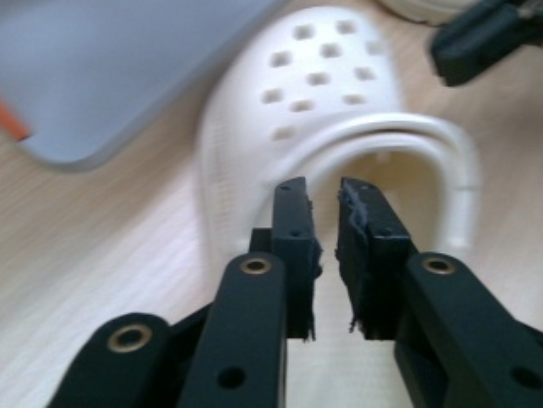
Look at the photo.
Q1. Range to the spot at <301, 68>?
A1. Around 18 cm.

Q2. What distance is there between the spot at <301, 68> and the spot at <36, 43>?
A2. Roughly 16 cm.

Q3. I want to know how far the spot at <65, 293> is from the camera.
A3. Looks like 18 cm.

Q4. i need the depth for the spot at <68, 298>
A4. Close to 18 cm.

Q5. Tell me the depth offset from the spot at <134, 286> to the spot at <36, 43>.
A5. Depth difference is 4 cm.

